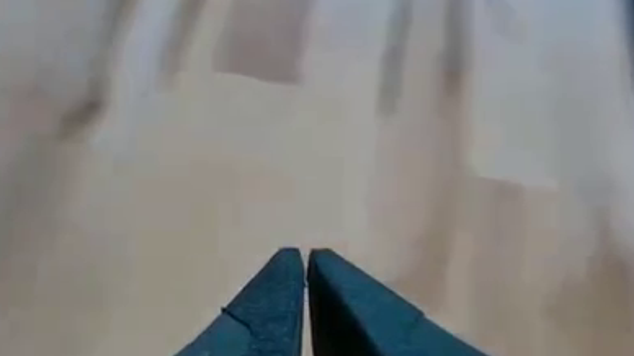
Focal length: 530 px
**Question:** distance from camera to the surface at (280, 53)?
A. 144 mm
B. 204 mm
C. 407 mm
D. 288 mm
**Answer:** D

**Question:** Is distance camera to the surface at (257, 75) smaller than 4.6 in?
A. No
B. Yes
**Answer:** A

